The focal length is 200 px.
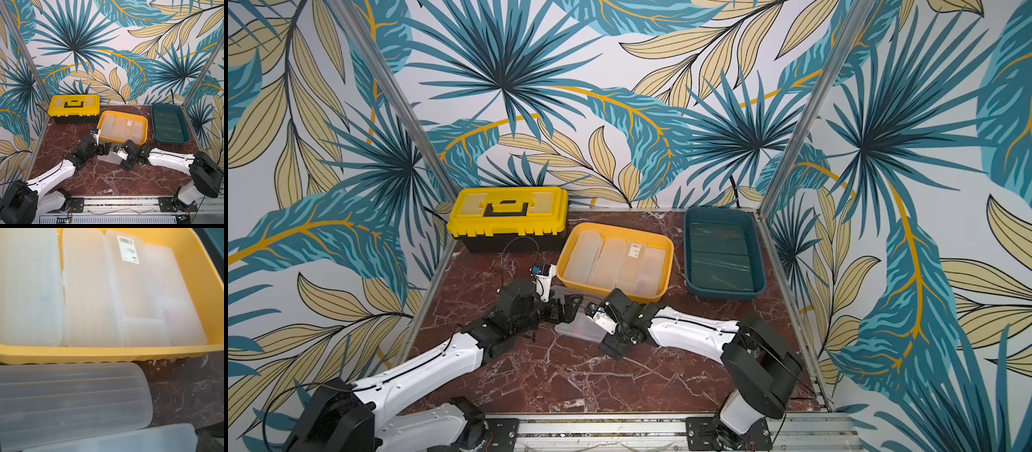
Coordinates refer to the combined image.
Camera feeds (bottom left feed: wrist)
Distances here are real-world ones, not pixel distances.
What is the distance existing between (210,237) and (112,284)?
232mm

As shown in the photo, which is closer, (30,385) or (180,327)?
(30,385)

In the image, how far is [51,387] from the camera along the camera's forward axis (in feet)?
0.701

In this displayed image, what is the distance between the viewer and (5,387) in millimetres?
195

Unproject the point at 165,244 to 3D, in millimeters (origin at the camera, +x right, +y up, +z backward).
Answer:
(105, 177, -391)

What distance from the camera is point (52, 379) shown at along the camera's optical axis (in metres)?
0.218

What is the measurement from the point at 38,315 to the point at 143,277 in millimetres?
189

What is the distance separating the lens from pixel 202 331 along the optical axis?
0.322 m

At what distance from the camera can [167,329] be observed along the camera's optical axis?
0.297 m

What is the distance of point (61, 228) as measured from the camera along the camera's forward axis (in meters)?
0.313

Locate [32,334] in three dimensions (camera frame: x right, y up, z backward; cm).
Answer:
(-8.1, 0.6, -19.4)

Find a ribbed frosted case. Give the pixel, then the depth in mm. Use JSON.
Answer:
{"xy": [41, 401], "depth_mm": 205}

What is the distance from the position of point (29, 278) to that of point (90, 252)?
124 mm

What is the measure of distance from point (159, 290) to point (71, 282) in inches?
5.74

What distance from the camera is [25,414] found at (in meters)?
0.194

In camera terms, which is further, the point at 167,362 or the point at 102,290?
the point at 167,362

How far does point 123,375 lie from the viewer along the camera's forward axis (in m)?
0.251

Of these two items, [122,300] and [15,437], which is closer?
[15,437]
